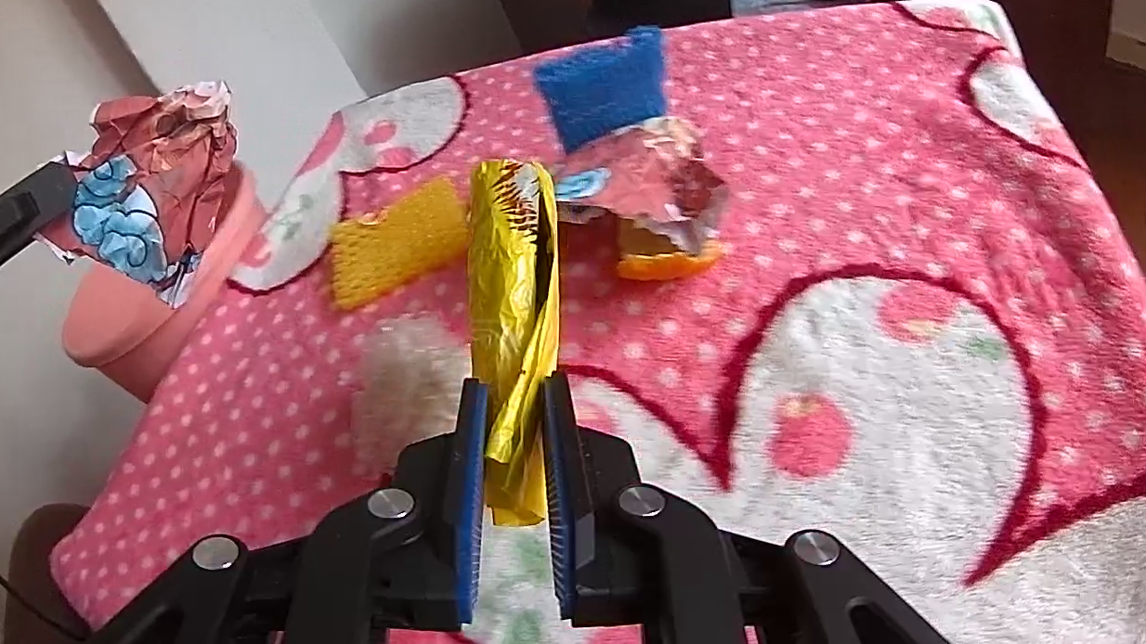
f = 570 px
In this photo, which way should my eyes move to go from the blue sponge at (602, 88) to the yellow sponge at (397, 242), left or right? left
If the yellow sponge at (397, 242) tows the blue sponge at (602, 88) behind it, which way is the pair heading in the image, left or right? left
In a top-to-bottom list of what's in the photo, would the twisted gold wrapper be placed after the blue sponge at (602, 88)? yes
